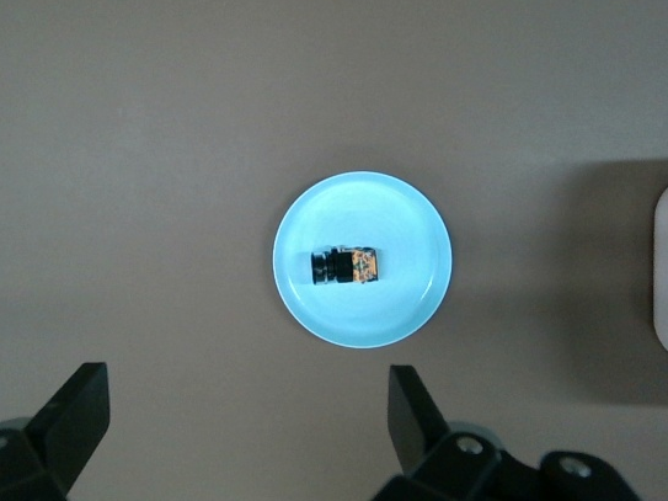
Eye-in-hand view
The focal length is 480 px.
**Question:** Let's figure out how wide the blue plate is.
A) 0.54 meters B) 0.11 meters C) 0.32 meters D) 0.19 meters
**Answer:** D) 0.19 meters

**Question:** How far off is the blue plate from whoever took this picture?
A) 0.24 meters B) 0.51 meters C) 0.11 meters D) 1.10 meters
**Answer:** B) 0.51 meters

